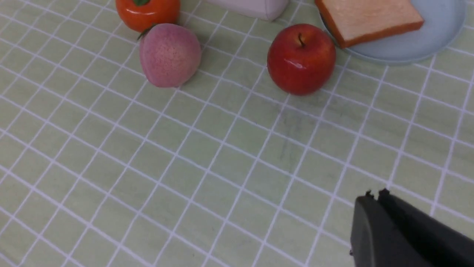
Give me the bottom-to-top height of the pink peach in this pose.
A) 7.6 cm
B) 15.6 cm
A
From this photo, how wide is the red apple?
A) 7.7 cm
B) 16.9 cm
A
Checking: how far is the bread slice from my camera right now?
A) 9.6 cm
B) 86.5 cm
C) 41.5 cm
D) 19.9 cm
C
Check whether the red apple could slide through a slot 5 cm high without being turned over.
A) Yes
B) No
B
